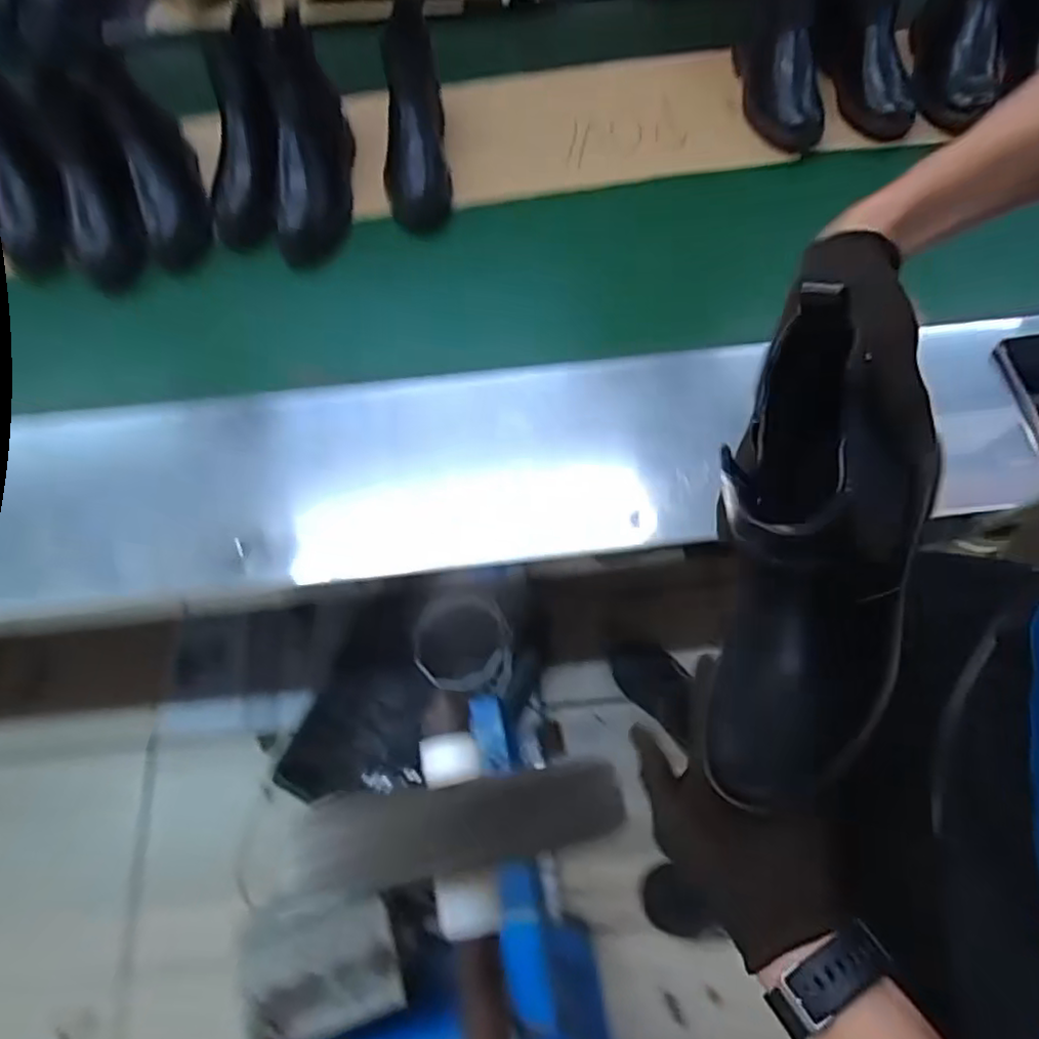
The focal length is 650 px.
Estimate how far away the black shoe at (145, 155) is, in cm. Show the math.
Edge pixels: (102, 48), (197, 265)
Real size across the line of sight ≈ 31.2 cm
Size in the image = √((197 - 102)² + (265 - 48)²) = 237 px
Distance from the camera = focal length × real size / size in the image = 650 × 31.2 / 237 = 85.6 cm
